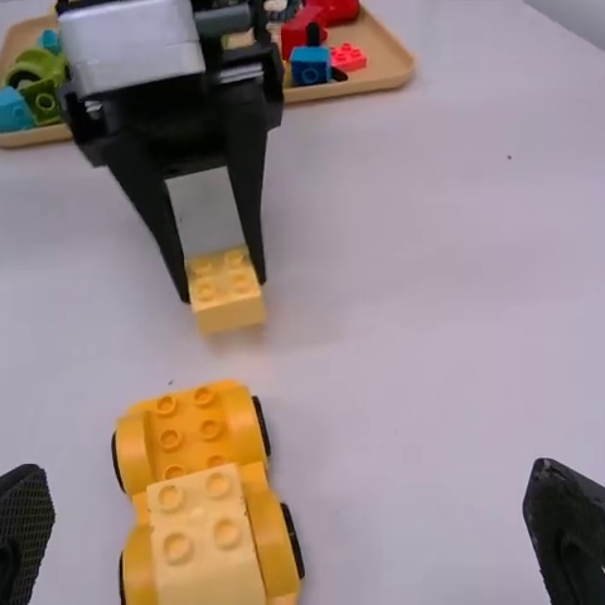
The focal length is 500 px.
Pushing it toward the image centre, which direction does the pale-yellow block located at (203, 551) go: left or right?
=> right
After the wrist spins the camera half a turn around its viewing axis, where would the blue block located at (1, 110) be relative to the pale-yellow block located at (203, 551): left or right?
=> right
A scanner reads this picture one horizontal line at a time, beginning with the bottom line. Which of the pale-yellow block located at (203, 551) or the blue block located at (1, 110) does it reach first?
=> the pale-yellow block
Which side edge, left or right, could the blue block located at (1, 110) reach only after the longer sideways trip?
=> right
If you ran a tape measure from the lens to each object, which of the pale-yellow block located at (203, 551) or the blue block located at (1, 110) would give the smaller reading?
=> the pale-yellow block
